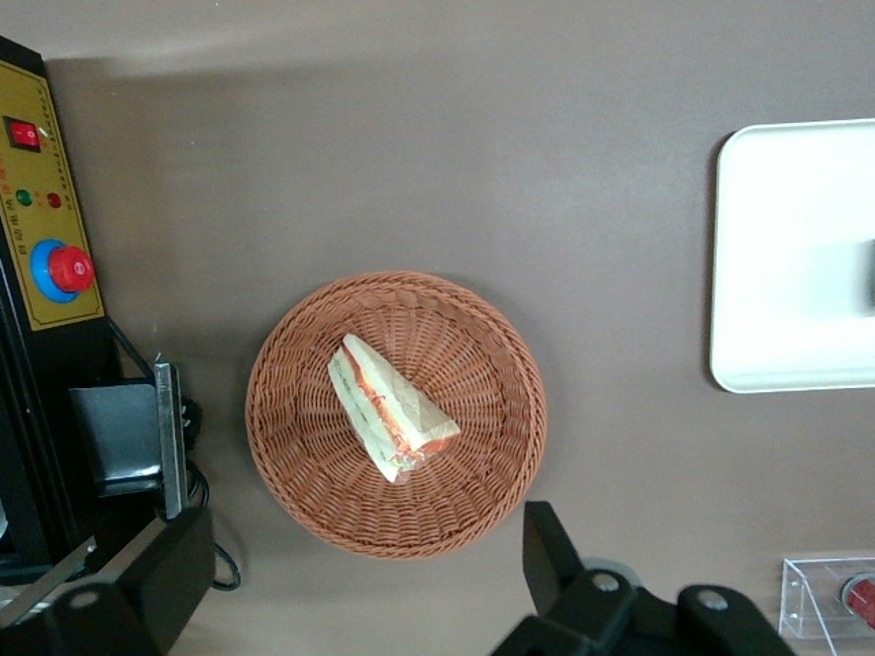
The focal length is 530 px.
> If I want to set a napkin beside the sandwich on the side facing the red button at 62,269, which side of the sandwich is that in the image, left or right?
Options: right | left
left
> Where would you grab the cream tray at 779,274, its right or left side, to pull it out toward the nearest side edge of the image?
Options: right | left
right
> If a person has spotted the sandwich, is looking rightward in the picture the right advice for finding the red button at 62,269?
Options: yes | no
no
